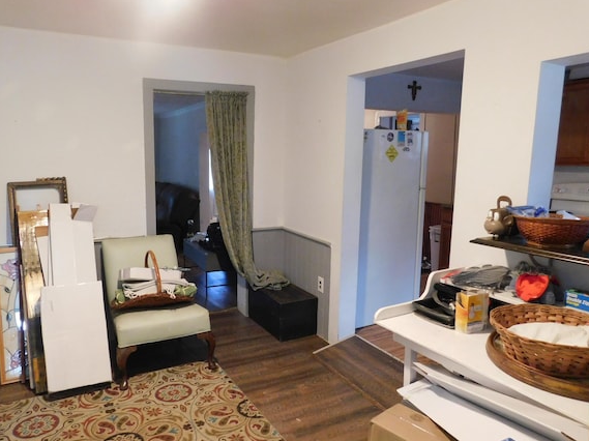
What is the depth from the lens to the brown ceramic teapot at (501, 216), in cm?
197.4
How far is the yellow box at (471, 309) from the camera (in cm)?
188.0
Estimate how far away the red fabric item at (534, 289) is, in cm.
186.8
